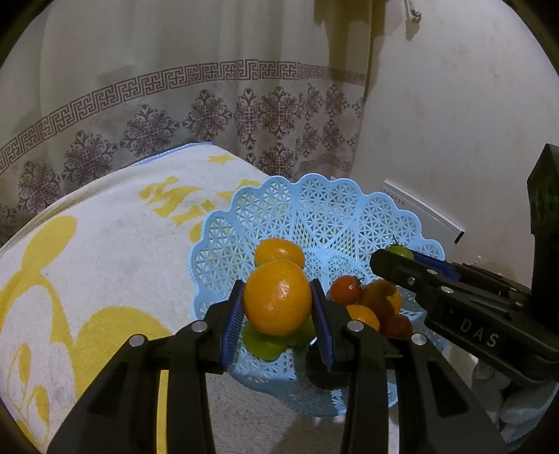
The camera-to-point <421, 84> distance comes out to 20.1 inches.
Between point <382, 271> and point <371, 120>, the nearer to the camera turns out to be point <382, 271>.
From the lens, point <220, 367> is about 2.5 inches away.
